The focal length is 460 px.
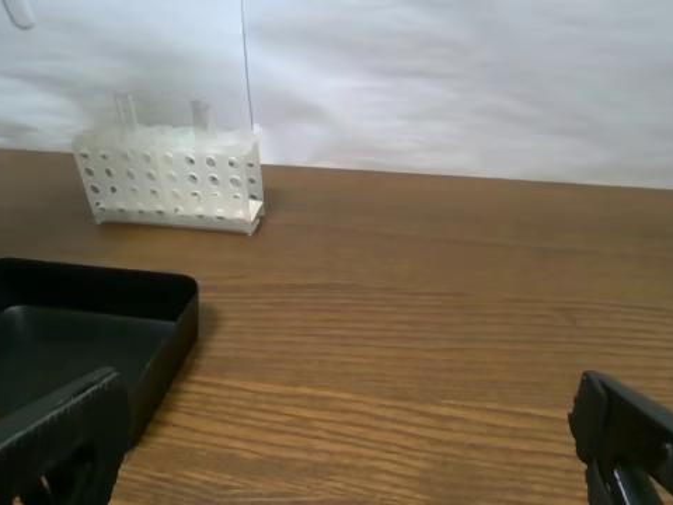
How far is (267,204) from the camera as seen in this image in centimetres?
54.6

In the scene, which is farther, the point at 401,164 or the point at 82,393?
the point at 401,164

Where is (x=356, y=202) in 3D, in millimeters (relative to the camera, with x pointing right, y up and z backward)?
(25, 59, -551)

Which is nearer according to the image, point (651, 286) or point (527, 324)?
point (527, 324)

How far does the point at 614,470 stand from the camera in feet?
0.27

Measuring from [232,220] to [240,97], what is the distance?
212mm

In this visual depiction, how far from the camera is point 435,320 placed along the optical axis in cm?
37.1

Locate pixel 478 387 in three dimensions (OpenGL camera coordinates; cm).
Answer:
(9.8, -9.3, -31.1)

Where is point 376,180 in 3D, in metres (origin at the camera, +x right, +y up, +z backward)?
(0.053, 0.095, -0.606)

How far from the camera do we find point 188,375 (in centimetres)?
32.4

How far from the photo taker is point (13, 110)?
65.7 cm

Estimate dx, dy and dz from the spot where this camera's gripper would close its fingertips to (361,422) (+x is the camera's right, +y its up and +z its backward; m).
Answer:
(0.013, -0.077, -0.191)

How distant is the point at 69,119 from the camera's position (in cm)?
65.4

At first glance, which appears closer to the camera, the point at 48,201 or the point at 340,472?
the point at 340,472

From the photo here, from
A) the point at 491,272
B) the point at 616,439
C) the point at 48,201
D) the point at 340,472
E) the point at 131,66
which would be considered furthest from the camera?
the point at 131,66

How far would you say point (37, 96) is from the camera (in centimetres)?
64.0

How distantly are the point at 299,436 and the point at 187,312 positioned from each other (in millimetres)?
112

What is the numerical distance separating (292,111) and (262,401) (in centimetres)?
41.3

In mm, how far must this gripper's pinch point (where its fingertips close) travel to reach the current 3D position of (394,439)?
201

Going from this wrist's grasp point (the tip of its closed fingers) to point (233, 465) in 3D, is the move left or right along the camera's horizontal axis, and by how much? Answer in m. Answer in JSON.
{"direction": "left", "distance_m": 0.063}

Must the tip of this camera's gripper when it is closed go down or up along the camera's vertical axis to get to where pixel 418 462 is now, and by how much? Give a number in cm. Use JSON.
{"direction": "down", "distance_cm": 9.1}

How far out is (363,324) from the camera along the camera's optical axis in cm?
36.9

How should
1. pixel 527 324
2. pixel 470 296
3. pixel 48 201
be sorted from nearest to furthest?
1. pixel 527 324
2. pixel 470 296
3. pixel 48 201

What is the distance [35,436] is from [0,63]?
733 millimetres

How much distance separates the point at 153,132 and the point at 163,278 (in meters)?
0.20

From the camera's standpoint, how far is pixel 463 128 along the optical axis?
0.59 m

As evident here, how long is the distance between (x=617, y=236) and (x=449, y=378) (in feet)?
0.97
